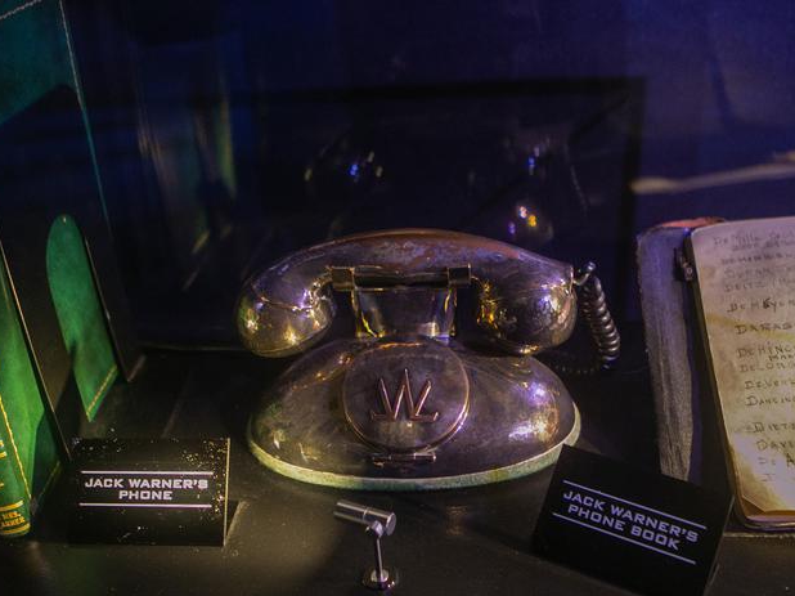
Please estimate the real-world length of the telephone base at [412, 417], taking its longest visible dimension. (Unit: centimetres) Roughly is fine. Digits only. 21
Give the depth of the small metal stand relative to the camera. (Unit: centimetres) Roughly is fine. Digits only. 70
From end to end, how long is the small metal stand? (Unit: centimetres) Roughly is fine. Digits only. 5
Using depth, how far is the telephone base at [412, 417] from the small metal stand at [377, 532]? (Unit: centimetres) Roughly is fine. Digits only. 9
